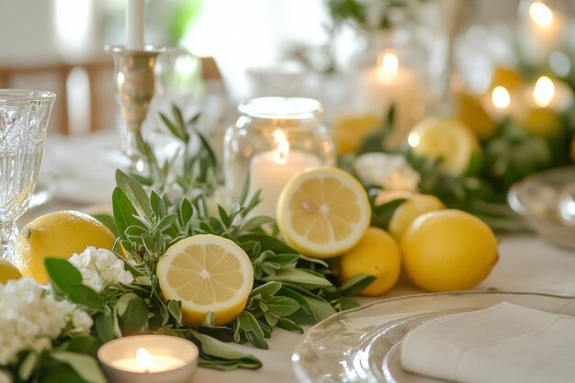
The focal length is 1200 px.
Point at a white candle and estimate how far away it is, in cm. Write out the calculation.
Location: (390, 94)
Opposite edges: (379, 55), (406, 135)
Size in the image = sqrt((406 - 379)^2 + (135 - 55)^2) = 84 px
Physical size: about 10.3 cm
Depth = focal length * physical size / size in the image = 1200 * 10.3 / 84 = 147.1 cm
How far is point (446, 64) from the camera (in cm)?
144.7
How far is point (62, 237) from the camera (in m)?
0.804
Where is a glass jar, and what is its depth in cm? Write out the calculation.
Location: (275, 146)
Opposite edges: (230, 189), (319, 103)
Size in the image = sqrt((319 - 230)^2 + (189 - 103)^2) = 124 px
Physical size: about 10.3 cm
Depth = focal length * physical size / size in the image = 1200 * 10.3 / 124 = 99.7 cm
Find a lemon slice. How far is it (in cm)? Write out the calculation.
Location: (207, 277)
Opposite edges: (160, 258), (247, 297)
Size in the image = sqrt((247 - 160)^2 + (297 - 258)^2) = 95 px
Physical size: about 6.3 cm
Depth = focal length * physical size / size in the image = 1200 * 6.3 / 95 = 79.6 cm
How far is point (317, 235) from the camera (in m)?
0.881
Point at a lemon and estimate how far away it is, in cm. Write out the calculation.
Location: (57, 241)
Opposite edges: (14, 256), (102, 224)
Size in the image = sqrt((102 - 14)^2 + (256 - 224)^2) = 94 px
Physical size: about 6.3 cm
Depth = focal length * physical size / size in the image = 1200 * 6.3 / 94 = 80.4 cm
